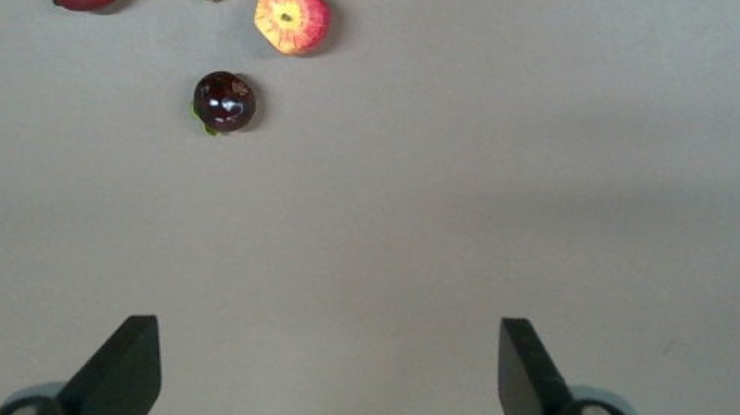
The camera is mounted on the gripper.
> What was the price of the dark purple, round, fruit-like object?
The photo cannot show its price.
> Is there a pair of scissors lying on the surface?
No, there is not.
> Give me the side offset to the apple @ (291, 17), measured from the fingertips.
left 6 cm
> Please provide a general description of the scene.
A mostly empty, plain grey surface is seen from above, with two dark gripper fingers at the lower corners. Toward the upper left are a red and yellow apple-like object and a glossy dark purple, round object with some green at its edge. Part of another red object is cut off at the top-left corner.
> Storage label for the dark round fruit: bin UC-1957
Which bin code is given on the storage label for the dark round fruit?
UC-1957
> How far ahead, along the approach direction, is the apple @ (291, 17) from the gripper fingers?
about 38 cm
